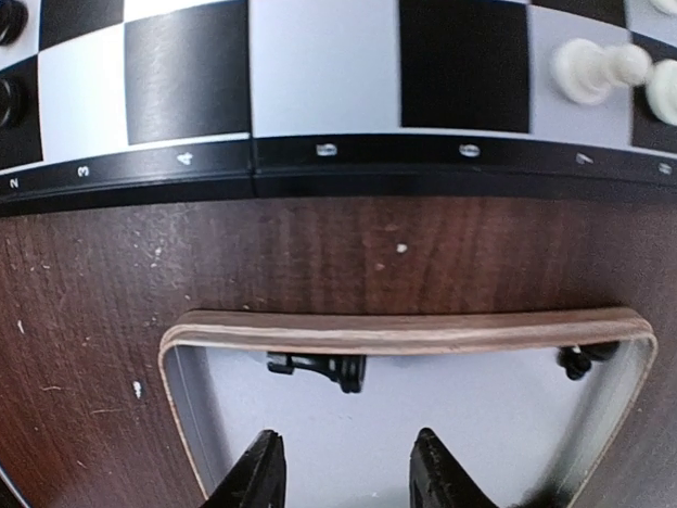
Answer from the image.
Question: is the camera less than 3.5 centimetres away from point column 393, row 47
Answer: No.

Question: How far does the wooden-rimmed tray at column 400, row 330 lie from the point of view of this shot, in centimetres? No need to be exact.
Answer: Around 10 centimetres.

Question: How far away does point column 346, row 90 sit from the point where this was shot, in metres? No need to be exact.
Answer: That's 0.07 metres.

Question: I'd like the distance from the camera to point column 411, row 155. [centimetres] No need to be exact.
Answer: Somewhere near 8 centimetres.

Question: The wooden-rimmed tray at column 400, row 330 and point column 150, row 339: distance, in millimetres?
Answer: Just about 84 millimetres.

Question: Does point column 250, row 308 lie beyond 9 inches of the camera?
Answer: No.

